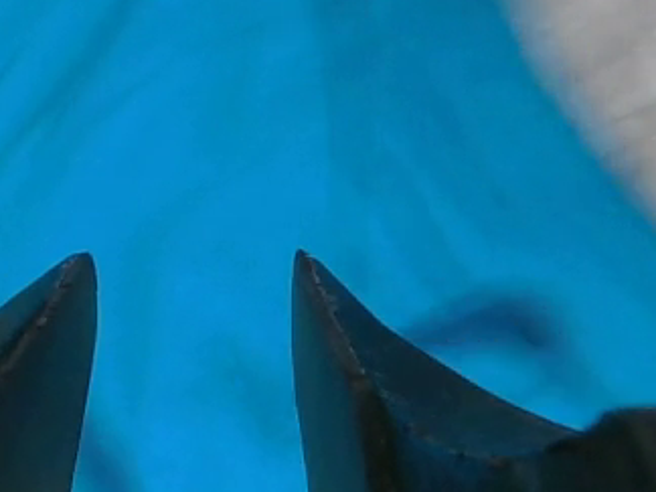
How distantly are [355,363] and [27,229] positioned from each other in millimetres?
199

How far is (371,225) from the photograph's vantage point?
0.833 ft

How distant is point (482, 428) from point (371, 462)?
0.011m

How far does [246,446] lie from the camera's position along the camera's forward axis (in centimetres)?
29.7

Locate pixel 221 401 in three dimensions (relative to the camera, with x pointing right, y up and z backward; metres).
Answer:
(-0.039, -0.056, -0.289)

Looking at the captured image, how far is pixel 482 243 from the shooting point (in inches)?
10.01

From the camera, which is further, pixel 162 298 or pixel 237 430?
pixel 237 430

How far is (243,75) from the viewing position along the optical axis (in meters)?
0.234

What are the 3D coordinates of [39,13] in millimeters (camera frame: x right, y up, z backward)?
(-87, 71, -228)

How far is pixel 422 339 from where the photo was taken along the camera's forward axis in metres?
0.271

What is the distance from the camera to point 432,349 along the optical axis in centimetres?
27.3

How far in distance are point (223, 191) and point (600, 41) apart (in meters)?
0.117

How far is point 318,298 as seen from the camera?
0.121m

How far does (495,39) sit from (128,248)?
0.436ft

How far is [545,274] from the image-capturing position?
25.8cm

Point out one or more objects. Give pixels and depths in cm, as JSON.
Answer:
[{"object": "blue cloth", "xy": [223, 100], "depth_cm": 23.8}]

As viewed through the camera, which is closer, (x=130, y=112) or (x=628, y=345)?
(x=130, y=112)

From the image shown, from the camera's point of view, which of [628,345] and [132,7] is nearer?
[132,7]
